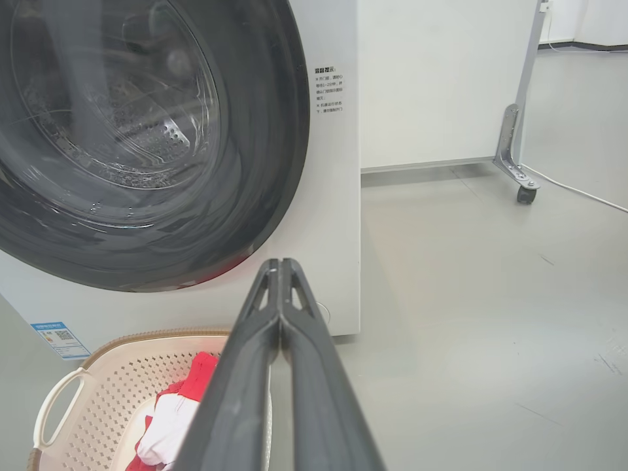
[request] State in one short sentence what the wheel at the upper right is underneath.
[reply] The wheel is under the metal foot of the white board's stand.
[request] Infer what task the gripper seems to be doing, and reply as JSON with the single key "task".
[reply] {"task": "doing laundry"}
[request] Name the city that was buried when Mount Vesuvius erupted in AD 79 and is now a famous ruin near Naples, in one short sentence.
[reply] The city was Pompeii.
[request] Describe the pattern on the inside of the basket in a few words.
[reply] Rows of small holes
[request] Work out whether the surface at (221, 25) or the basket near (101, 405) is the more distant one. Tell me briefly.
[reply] Looks like the basket near (101, 405).
